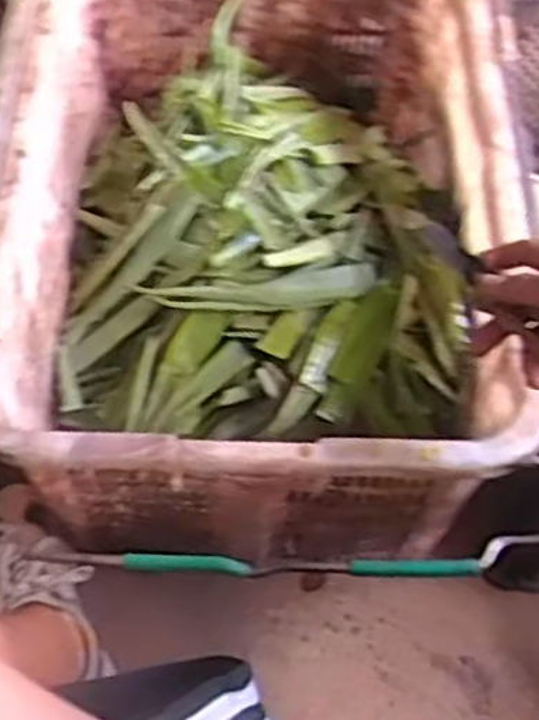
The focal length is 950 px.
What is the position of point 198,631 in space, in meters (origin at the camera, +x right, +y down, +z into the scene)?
(-0.078, 0.293, 1.032)

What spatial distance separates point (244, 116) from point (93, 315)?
11.79 inches

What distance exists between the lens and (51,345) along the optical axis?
40.85 inches

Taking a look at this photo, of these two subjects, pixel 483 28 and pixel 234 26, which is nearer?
pixel 483 28

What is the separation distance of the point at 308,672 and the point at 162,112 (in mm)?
663

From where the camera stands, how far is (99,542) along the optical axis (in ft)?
3.411

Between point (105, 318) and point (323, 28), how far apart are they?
52.4 centimetres

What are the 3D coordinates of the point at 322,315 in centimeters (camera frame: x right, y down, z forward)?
(5.3, -4.6, 96.9)

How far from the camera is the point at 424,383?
3.221 ft

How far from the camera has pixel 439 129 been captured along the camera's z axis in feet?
3.864

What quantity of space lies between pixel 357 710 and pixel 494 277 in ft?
1.823

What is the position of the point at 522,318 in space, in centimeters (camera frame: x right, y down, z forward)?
(17.1, -2.9, 66.1)

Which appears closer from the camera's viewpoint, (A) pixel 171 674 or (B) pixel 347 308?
(A) pixel 171 674

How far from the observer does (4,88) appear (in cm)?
96.2

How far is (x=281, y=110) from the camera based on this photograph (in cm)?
115.4

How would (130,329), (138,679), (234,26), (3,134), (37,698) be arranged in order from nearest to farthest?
(37,698)
(138,679)
(3,134)
(130,329)
(234,26)

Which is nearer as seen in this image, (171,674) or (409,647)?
(171,674)

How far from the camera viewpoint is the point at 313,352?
950mm

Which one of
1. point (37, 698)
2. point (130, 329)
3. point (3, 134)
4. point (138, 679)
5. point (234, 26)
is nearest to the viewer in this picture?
point (37, 698)

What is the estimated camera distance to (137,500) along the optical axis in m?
0.893

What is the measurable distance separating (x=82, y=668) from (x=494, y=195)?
60.5 cm

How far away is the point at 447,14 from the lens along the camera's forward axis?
1.144 m

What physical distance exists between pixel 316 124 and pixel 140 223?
267 mm
